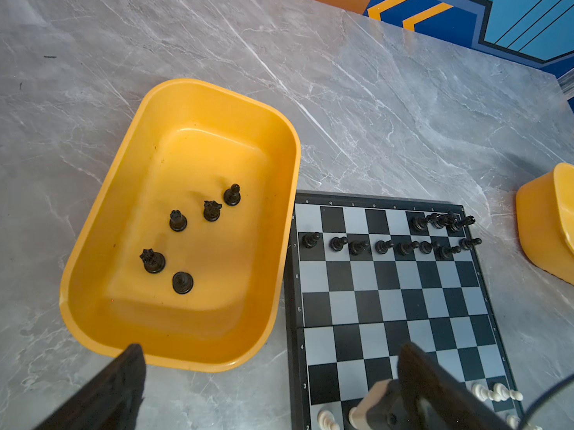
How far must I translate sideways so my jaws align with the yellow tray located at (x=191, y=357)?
I'd say 6.1 centimetres to the left.
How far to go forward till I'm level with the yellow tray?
Roughly 7.3 centimetres.
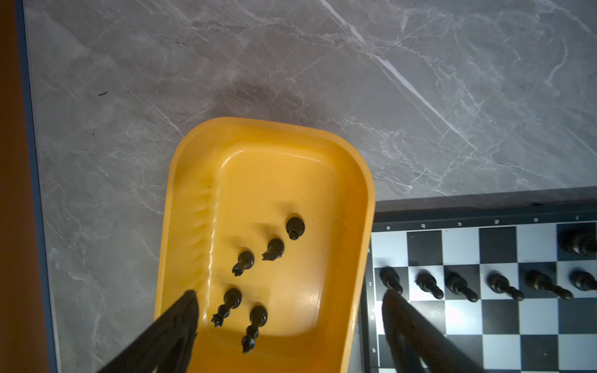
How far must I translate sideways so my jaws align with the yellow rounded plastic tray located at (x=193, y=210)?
I'd say 9.1 centimetres to the left.
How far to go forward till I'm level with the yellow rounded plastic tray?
Roughly 10.8 centimetres.
